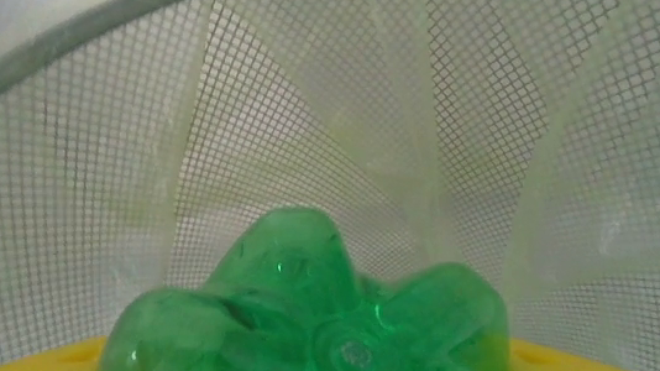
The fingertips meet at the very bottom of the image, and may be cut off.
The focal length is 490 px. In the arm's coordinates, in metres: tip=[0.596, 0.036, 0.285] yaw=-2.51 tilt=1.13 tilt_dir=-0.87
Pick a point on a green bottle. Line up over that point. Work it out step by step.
Green bottle: pixel (310, 360)
Spot straight below the gripper: (306, 358)
Offset right in the image ≈ 0.004 m
Offset up in the image ≈ -0.009 m
Image right, in the arm's axes = (cos(yaw), sin(yaw)) = (cos(-2.51), sin(-2.51)) = (-0.807, -0.590)
Image up, in the arm's axes = (-sin(yaw), cos(yaw)) = (0.590, -0.807)
Move = offset right × image right + offset up × image up = 0.004 × (-0.807, -0.590) + (-0.009) × (0.590, -0.807) = (-0.009, 0.005) m
Goal = tip + move = (0.596, 0.036) + (-0.009, 0.005) = (0.587, 0.041) m
Distance to move = √((-0.009)² + 0.005²) = 0.010 m
Lined up to begin with (within 0.02 m)? 0.010 < 0.02, so yes
